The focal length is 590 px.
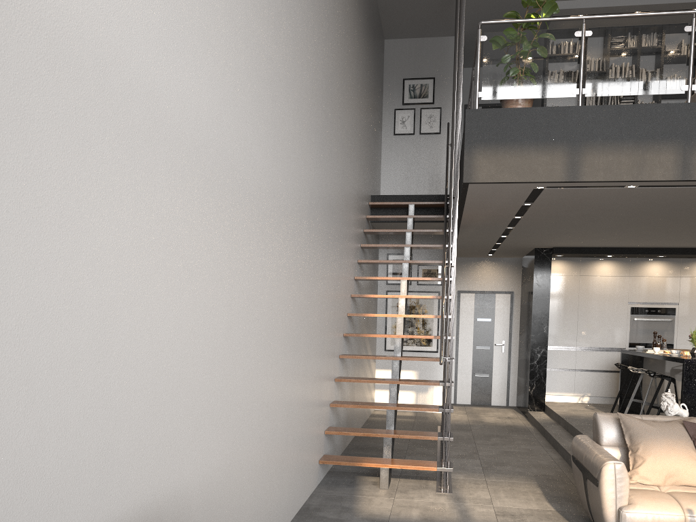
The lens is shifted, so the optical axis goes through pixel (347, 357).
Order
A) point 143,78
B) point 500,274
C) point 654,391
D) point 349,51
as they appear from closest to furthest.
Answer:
point 143,78 → point 349,51 → point 654,391 → point 500,274

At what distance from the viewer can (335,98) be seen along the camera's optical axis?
18.1 feet

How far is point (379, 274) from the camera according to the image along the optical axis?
9.73m

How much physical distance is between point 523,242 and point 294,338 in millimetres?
5425

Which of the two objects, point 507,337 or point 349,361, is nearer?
point 349,361

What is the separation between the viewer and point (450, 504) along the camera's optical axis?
4833mm

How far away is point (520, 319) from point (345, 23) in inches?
242

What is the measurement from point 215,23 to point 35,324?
71.0 inches

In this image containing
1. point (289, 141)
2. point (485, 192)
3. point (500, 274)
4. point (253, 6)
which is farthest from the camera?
point (500, 274)

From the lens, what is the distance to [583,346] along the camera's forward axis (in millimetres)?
9428

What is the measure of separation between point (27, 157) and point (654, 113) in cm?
479

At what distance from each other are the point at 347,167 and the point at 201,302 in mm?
4197

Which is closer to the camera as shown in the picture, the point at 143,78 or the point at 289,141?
the point at 143,78

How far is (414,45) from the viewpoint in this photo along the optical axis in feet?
30.9

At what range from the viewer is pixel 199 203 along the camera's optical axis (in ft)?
8.31

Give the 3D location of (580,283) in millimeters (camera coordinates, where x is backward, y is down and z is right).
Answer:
(-9373, -1167, 3668)

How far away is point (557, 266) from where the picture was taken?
9417 mm

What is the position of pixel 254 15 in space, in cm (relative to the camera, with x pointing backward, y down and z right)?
(-316, -182, -50)

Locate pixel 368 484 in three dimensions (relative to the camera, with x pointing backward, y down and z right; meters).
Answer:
(-5.37, 1.14, 0.18)

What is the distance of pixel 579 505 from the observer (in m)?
4.90

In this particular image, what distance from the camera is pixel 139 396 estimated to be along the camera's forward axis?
2.08m

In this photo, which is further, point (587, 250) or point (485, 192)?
point (587, 250)

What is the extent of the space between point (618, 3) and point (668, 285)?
4054 millimetres
